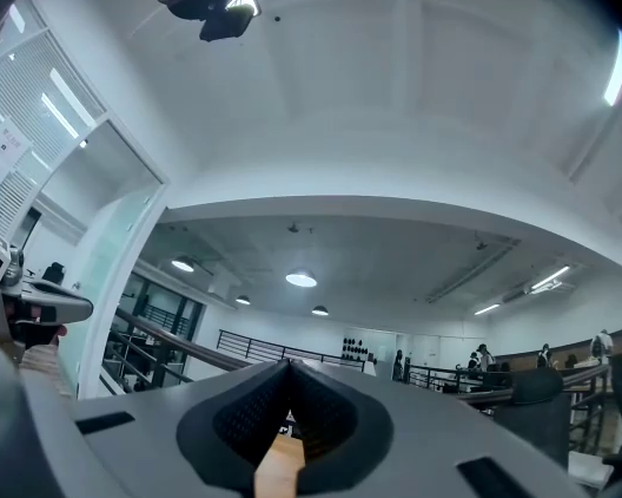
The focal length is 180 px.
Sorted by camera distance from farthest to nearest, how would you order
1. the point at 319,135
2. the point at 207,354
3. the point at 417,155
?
the point at 319,135 → the point at 417,155 → the point at 207,354

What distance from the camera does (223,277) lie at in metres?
4.40

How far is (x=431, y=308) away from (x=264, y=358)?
565.0 centimetres

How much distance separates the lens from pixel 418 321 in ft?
15.74

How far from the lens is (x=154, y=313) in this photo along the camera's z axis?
391.8cm

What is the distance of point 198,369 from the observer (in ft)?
14.55

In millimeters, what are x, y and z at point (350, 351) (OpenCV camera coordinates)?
(1326, 3214, 5122)

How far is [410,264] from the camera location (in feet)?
11.83

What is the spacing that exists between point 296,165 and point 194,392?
1.72 m

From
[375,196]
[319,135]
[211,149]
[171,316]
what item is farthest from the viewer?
[171,316]

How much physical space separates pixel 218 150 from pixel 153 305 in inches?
189.34

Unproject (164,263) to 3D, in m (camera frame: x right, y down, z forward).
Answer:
(-3.619, 0.276, 3.571)

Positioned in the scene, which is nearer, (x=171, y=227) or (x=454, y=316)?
(x=171, y=227)

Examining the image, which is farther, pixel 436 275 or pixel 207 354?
pixel 436 275

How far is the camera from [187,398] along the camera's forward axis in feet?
0.15

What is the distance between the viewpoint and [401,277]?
4.06 metres

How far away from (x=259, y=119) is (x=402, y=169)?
1.88 metres

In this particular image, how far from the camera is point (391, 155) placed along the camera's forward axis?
147.2 cm

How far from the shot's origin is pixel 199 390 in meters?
0.05

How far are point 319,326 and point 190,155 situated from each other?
5.41 meters

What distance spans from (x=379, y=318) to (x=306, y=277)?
139.98 inches

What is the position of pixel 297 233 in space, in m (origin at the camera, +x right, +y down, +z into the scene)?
(-0.254, -0.306, 3.406)

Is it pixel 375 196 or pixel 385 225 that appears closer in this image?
pixel 375 196
